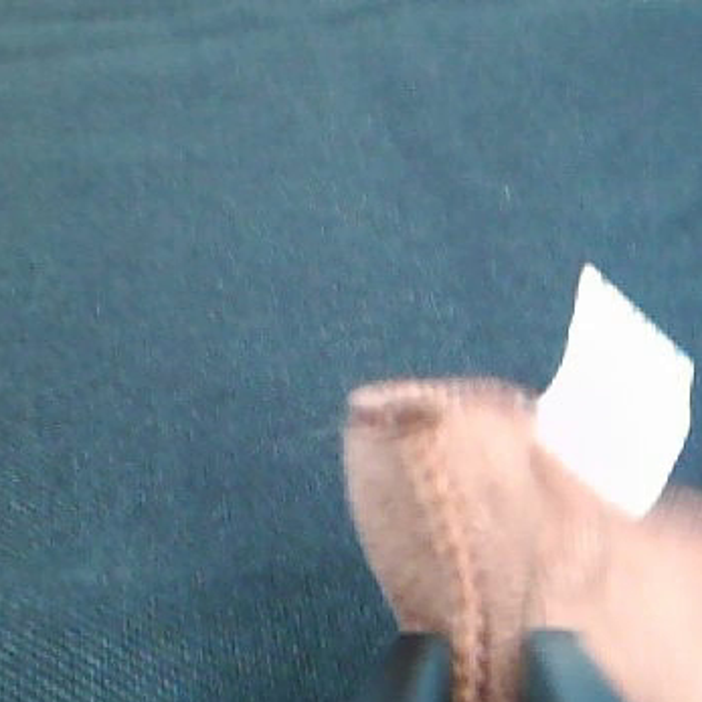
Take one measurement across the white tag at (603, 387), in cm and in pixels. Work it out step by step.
Real size ≈ 3.3 cm
Endpoints: (557, 372), (689, 417)
Size in pixels = √((689 − 557)² + (417 − 372)²) = 139 px
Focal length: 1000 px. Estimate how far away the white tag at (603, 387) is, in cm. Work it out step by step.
Distance from the camera = focal length × real size / size in pixels = 1000 × 3.3 / 139 = 23.7 cm
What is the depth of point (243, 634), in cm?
18.8
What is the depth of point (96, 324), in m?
0.25
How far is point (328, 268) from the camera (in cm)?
26.6
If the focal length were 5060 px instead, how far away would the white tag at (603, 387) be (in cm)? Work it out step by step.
Distance from the camera = focal length × real size / size in pixels = 5060 × 3.3 / 139 = 120.1 cm
